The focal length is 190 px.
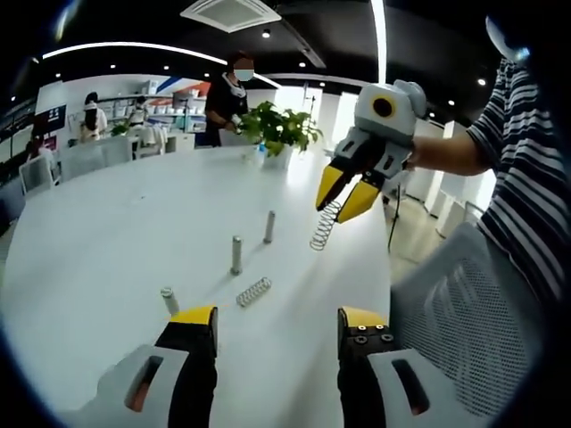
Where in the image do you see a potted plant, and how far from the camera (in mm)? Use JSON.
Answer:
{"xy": [278, 129], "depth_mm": 808}

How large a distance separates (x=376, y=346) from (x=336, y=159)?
178 mm

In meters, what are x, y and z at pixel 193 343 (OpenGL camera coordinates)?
(-0.041, -0.056, -0.066)

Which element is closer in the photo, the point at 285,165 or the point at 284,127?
the point at 284,127

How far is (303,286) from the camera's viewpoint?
249 mm

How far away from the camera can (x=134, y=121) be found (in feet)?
7.937

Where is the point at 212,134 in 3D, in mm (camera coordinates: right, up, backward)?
(-573, 714, -1360)

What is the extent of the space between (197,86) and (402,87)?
5.662m

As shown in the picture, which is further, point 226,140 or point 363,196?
point 226,140

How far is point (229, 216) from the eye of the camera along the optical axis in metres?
0.392

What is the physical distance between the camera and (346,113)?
4.323m

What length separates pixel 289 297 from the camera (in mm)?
229

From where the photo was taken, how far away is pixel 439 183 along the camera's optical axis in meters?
3.424

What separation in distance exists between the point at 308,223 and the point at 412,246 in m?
2.630

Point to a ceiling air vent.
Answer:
(230,13)

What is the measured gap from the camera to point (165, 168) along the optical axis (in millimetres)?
653

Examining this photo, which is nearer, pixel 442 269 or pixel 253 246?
pixel 442 269

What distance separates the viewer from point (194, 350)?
61 millimetres

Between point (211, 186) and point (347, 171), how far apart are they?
451 mm
